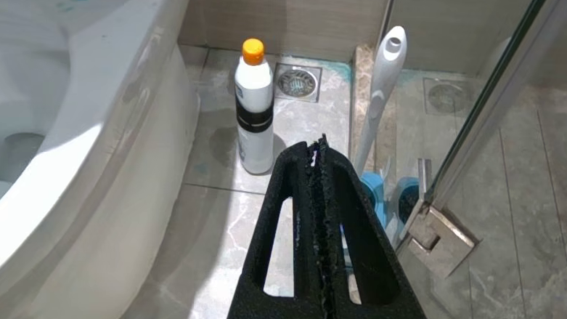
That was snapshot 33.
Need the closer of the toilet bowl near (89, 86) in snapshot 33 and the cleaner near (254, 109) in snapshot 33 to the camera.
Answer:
The toilet bowl
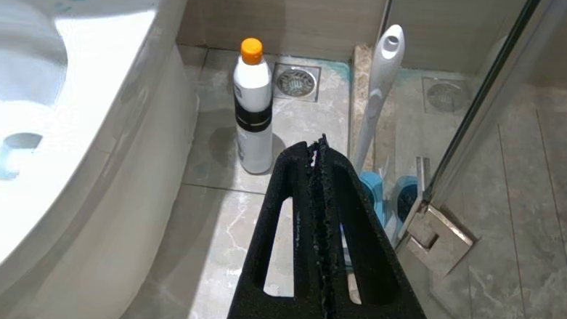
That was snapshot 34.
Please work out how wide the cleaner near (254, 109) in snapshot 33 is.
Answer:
5.9 cm
